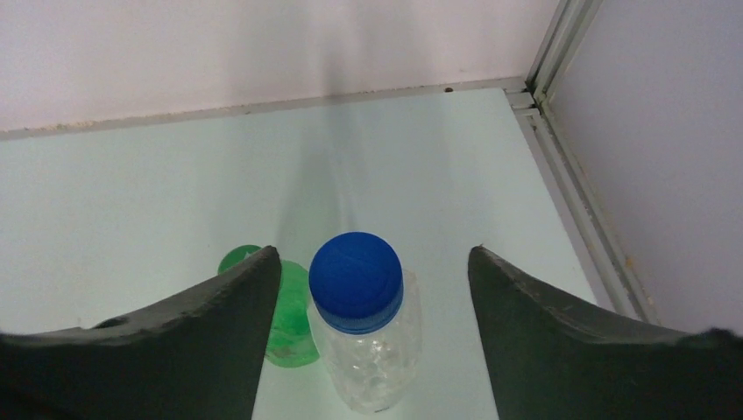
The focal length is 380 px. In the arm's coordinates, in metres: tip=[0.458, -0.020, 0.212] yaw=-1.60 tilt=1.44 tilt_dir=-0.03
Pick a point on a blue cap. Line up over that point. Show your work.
Blue cap: at (354, 267)
Where the gripper would land: (379, 355)
Gap right in the image ≈ -0.005 m
Gap up in the image ≈ -0.016 m (measured parallel to the ground, though from here the point appears above the landing spot)
Image right, in the arm's axes = (cos(yaw), sin(yaw)) = (cos(-1.60), sin(-1.60)) = (-0.029, -1.000)
Image up, in the arm's axes = (-sin(yaw), cos(yaw)) = (1.000, -0.029)
Move = gap right * image right + gap up * image up = -0.005 * (-0.029, -1.000) + (-0.016) * (1.000, -0.029) = (-0.016, 0.005) m
New position = tip + move = (0.458, -0.020) + (-0.016, 0.005) = (0.442, -0.015) m
Length of the move = sqrt((-0.016)^2 + 0.005^2) = 0.017 m
Lined up before moving (within 0.02 m)? 0.017 < 0.02, so yes
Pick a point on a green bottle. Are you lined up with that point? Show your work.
Green bottle: at (290, 349)
Where the gripper would land: (379, 355)
Gap right in the image ≈ -0.057 m
Gap up in the image ≈ -0.012 m
Image right, in the arm's axes = (cos(yaw), sin(yaw)) = (cos(-1.60), sin(-1.60)) = (-0.029, -1.000)
Image up, in the arm's axes = (-sin(yaw), cos(yaw)) = (1.000, -0.029)
Move = gap right * image right + gap up * image up = -0.057 * (-0.029, -1.000) + (-0.012) * (1.000, -0.029) = (-0.010, 0.057) m
New position = tip + move = (0.458, -0.020) + (-0.010, 0.057) = (0.448, 0.037) m
Length of the move = sqrt((-0.010)^2 + 0.057^2) = 0.058 m
Lined up (within 0.02 m)? 0.058 >= 0.02, so no
